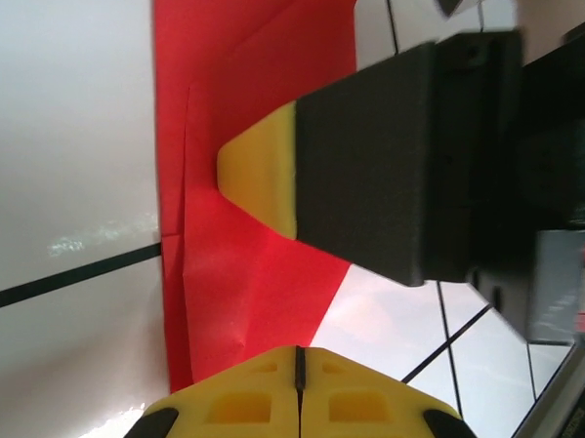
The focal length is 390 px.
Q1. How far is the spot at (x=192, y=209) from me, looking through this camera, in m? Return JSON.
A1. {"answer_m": 0.124}

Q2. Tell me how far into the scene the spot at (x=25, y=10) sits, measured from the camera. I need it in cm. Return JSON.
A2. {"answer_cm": 9.9}

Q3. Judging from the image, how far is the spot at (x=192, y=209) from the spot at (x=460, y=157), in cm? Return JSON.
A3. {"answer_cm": 8.0}

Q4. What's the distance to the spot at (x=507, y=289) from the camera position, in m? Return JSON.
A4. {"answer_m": 0.085}

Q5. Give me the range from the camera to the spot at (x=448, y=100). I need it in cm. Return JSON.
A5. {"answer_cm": 9.2}

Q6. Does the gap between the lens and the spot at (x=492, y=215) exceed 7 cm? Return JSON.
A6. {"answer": true}

